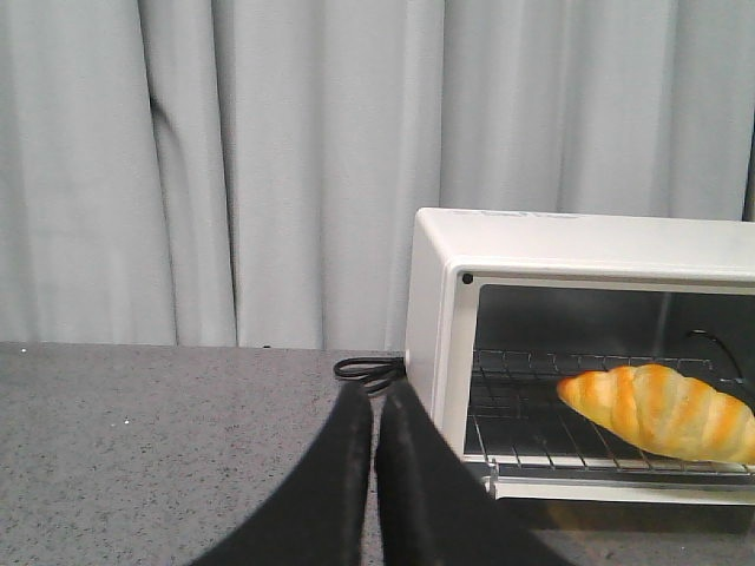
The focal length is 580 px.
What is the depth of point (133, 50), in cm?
62.6
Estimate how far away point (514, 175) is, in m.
0.688
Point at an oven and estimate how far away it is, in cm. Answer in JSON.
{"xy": [580, 283], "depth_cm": 40.6}
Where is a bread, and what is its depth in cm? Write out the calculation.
Pixel: (667, 413)
Edges: (645, 449), (676, 372)
Span in pixels = √((676 − 645)² + (449 − 372)²) = 83 px
True span ≈ 6.0 cm
Distance from the camera = focal length × true span / span in pixels = 580 × 6.0 / 83 = 41.9 cm
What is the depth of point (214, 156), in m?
0.659
